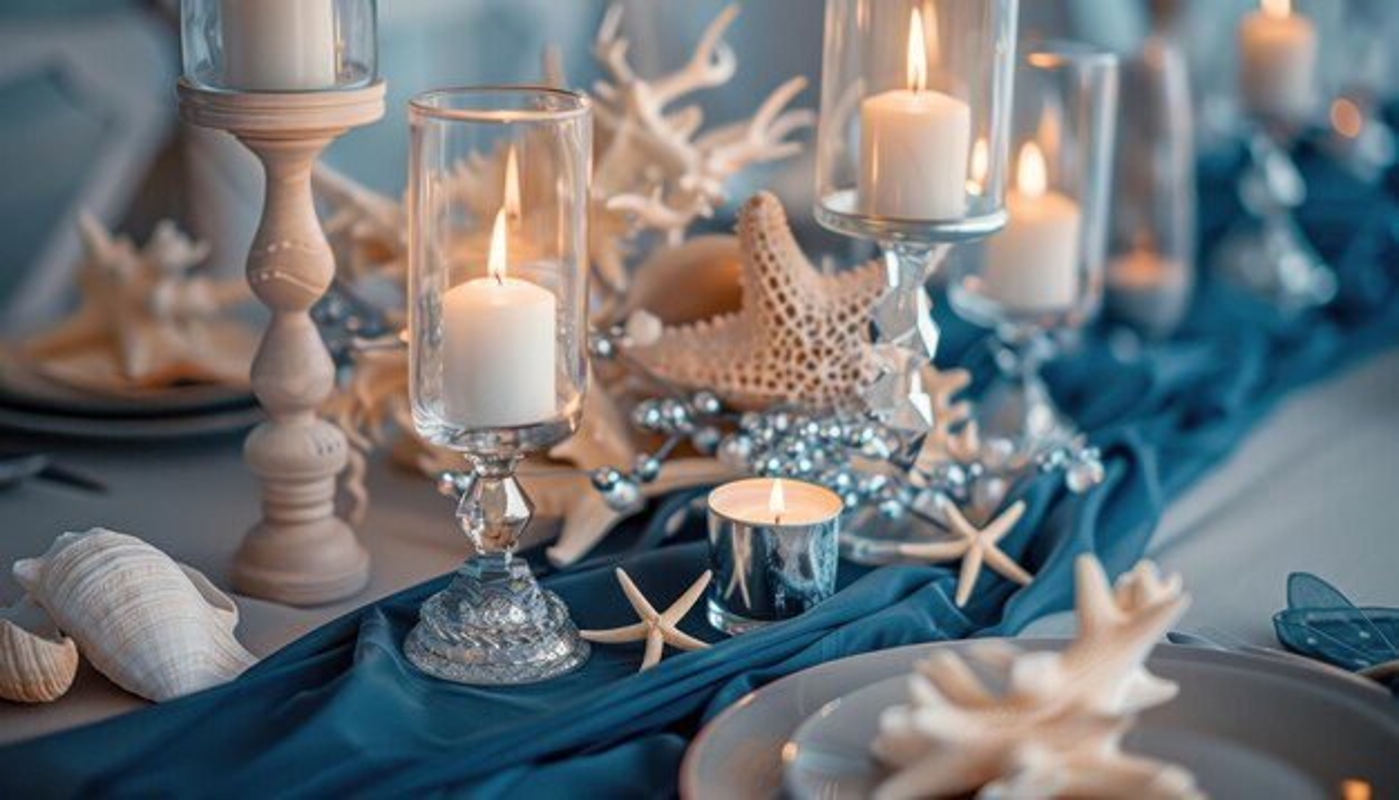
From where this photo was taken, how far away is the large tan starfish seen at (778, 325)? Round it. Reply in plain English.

The estimated depth of the large tan starfish seen at (778, 325) from the camera is 53 in.

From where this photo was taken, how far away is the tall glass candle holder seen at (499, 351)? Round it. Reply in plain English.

The estimated depth of the tall glass candle holder seen at (499, 351) from the camera is 45 in.

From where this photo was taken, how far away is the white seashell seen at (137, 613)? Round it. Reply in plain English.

The estimated depth of the white seashell seen at (137, 613) from the camera is 45 in.

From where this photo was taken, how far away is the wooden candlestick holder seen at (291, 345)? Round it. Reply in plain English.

The estimated depth of the wooden candlestick holder seen at (291, 345) from the camera is 50 in.

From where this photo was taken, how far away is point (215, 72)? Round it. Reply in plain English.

The estimated depth of point (215, 72) from the camera is 48 in.

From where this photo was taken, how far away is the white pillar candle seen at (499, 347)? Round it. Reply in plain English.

The estimated depth of the white pillar candle seen at (499, 347) from the camera is 45 in.

